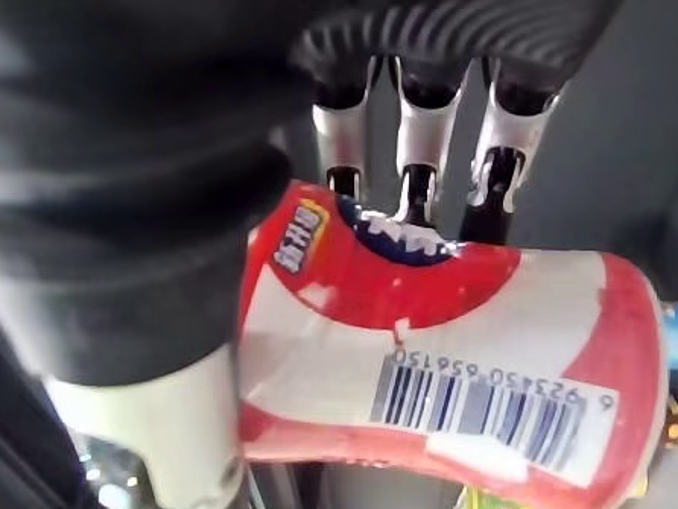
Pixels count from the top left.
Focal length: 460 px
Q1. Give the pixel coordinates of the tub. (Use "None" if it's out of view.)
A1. (464, 374)

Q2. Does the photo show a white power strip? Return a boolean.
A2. false

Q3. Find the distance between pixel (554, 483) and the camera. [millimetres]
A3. ~88 mm

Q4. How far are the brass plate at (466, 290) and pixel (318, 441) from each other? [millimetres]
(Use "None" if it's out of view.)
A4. None

